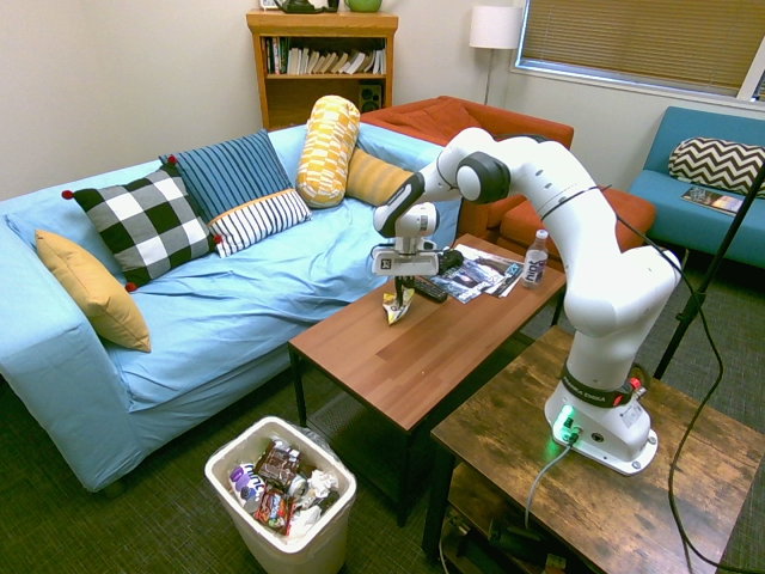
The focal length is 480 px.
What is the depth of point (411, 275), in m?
1.433
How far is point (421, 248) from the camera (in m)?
1.393
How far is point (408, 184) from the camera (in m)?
1.148
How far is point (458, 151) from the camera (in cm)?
101.8
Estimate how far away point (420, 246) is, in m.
1.390
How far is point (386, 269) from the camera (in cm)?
140.7
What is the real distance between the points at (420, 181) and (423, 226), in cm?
18.8
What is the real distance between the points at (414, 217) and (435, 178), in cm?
18.3
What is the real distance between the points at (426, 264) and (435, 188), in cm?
36.4
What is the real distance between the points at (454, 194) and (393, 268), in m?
0.370
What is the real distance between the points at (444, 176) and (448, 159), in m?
0.040
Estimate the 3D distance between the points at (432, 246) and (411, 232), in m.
0.145
